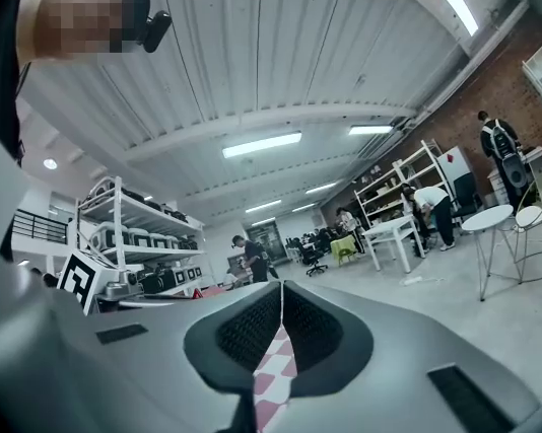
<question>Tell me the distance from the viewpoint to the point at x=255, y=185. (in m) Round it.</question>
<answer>3.9</answer>
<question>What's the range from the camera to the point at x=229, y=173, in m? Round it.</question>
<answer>3.3</answer>
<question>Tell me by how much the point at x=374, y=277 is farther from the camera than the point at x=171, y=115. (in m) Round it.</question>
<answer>0.8</answer>
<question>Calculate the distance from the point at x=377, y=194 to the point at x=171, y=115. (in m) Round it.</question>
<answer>5.4</answer>
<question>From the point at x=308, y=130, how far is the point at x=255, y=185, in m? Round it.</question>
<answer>1.9</answer>
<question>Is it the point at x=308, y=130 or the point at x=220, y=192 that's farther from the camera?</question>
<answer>point at x=220, y=192</answer>
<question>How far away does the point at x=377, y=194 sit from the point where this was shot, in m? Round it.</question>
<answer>4.2</answer>
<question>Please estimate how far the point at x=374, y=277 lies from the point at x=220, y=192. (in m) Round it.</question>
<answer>3.7</answer>
